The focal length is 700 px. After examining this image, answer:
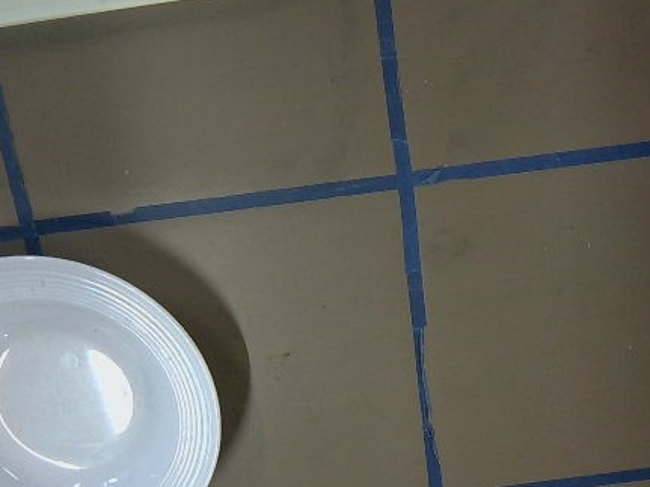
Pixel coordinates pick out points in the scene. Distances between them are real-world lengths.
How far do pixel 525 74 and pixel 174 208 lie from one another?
23.9 cm

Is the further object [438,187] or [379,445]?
[379,445]

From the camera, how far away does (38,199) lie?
465 mm

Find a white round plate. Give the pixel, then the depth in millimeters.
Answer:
(42,409), 493 millimeters

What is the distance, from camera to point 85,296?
1.465 feet

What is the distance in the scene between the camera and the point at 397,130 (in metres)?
0.444

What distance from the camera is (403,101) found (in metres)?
0.440

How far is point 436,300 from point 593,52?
0.187 metres

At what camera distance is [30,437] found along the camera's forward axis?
0.498m

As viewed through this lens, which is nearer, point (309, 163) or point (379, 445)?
point (309, 163)

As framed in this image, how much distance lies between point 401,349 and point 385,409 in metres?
0.047

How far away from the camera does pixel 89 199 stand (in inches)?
18.26

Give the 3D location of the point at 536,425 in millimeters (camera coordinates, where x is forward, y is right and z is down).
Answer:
(491, 151, 131)

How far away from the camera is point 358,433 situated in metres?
0.497

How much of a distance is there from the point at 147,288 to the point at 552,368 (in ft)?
0.929

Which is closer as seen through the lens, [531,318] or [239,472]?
[531,318]

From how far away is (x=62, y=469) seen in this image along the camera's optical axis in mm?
501

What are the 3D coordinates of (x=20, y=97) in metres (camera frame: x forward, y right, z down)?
(0.450, -0.187, -0.090)
